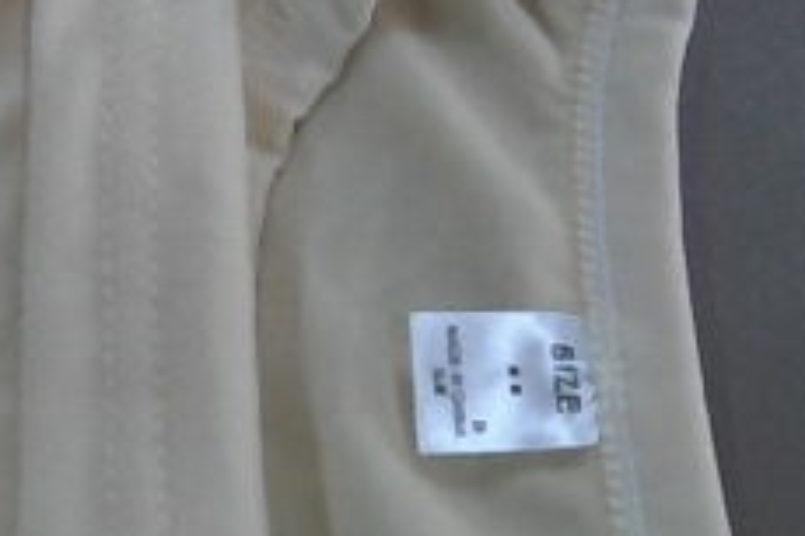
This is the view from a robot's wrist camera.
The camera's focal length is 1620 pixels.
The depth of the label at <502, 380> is two hundred twenty-four millimetres.
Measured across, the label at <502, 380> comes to twenty-four millimetres.
